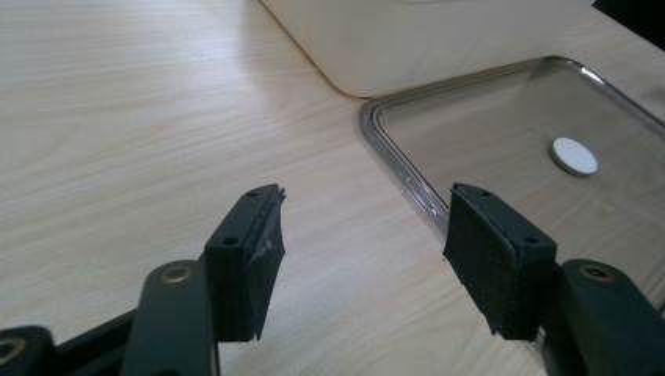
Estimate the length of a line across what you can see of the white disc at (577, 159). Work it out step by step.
Physical size ≈ 3.7 cm
Endpoints: (551, 142), (594, 171)
Size in pixels = sqrt((594 - 551)^2 + (171 - 142)^2) = 52 px
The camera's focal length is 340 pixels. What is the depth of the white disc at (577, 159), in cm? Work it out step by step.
Depth = focal length * physical size / size in pixels = 340 * 3.7 / 52 = 24.2 cm
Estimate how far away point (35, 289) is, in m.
0.13
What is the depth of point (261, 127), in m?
0.21
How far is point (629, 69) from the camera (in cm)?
41.6
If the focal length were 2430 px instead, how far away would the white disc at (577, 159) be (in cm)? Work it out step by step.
Depth = focal length * physical size / size in pixels = 2430 * 3.7 / 52 = 172.9 cm
